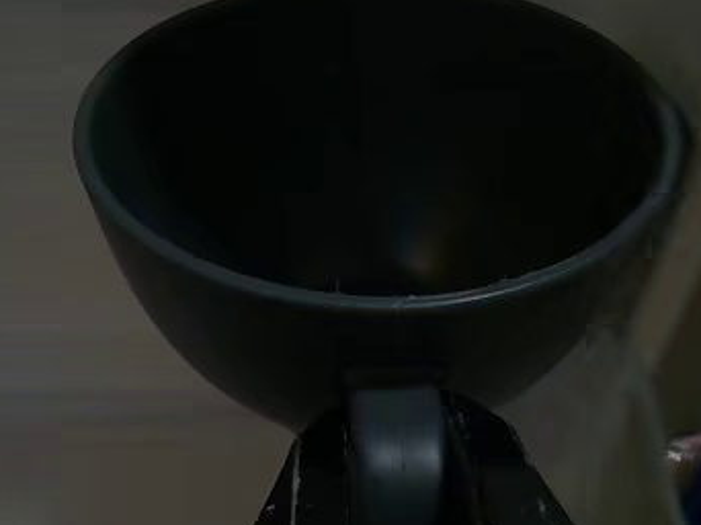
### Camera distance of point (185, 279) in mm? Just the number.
103

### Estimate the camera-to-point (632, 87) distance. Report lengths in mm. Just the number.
132

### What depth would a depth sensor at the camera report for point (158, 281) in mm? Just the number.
108

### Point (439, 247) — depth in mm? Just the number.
182

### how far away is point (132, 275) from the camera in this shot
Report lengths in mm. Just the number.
115

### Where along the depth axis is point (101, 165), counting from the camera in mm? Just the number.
123

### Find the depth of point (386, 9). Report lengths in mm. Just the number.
163

